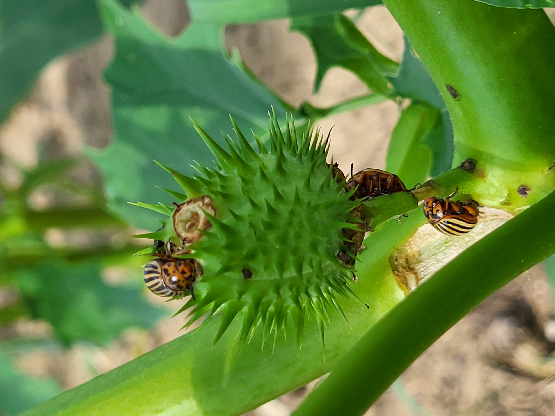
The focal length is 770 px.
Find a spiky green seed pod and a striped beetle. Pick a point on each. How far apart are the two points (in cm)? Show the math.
Spiky green seed pod: pixel (268, 233), depth ~ 12.5 cm
Striped beetle: pixel (170, 273), depth ~ 13.0 cm
Difference across the image ~ 1.8 cm
Depth difference = 13.0 - 12.5 = 0.5 cm
Distance = sqrt(difference across the image**2 + depth difference**2) = sqrt(1.8**2 + 0.5**2) = 1.9 cm
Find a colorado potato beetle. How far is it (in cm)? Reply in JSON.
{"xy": [375, 183], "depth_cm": 13.4}
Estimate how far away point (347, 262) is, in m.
0.124
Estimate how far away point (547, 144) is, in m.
0.128
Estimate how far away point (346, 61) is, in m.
0.194
